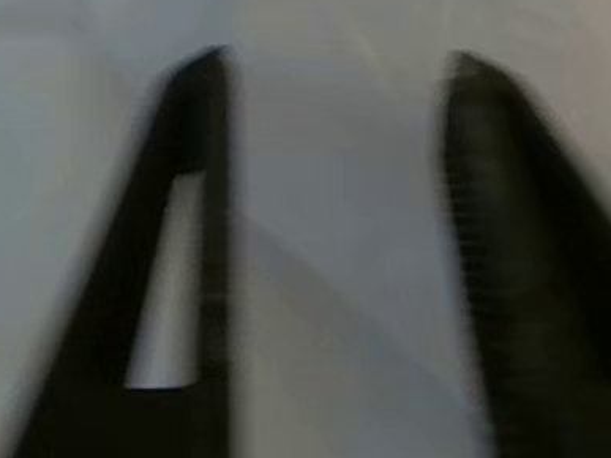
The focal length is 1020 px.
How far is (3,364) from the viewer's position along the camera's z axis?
275 millimetres

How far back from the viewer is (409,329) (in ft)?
0.739

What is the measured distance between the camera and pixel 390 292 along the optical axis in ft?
0.744

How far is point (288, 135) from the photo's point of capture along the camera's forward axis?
22.5 cm

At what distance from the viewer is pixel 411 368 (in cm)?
22.6
